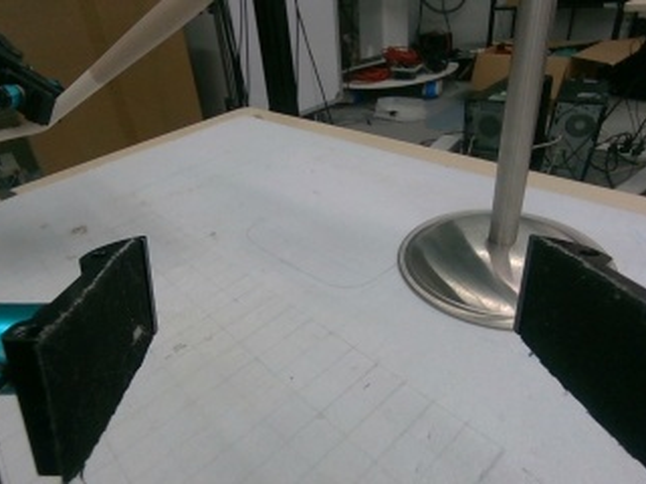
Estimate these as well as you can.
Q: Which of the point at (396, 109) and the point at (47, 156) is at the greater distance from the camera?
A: the point at (396, 109)
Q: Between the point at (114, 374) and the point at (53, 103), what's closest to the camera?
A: the point at (114, 374)
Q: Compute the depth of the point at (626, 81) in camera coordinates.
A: 7.9 feet
